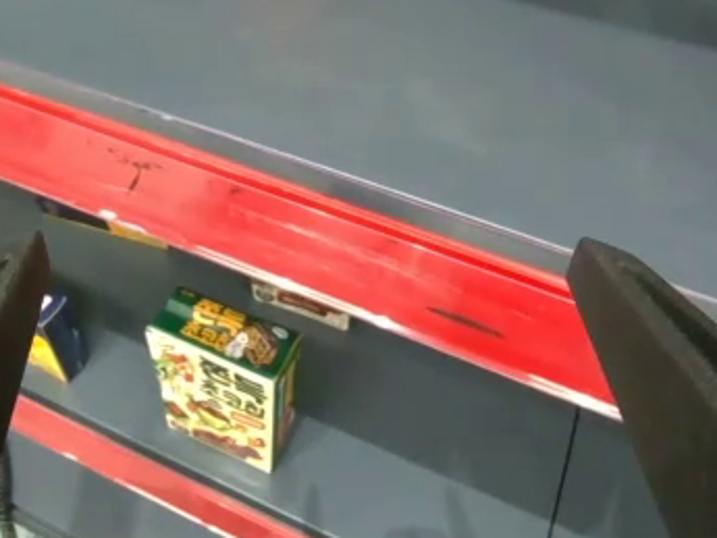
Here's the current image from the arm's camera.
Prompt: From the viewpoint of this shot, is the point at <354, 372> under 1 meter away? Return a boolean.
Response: true

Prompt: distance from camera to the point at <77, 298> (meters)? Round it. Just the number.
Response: 0.68

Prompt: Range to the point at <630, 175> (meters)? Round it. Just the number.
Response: 0.26

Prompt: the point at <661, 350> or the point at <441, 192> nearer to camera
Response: point at <661, 350>

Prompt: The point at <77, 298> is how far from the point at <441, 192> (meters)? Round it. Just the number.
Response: 0.54

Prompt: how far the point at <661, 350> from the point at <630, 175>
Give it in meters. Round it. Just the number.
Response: 0.18

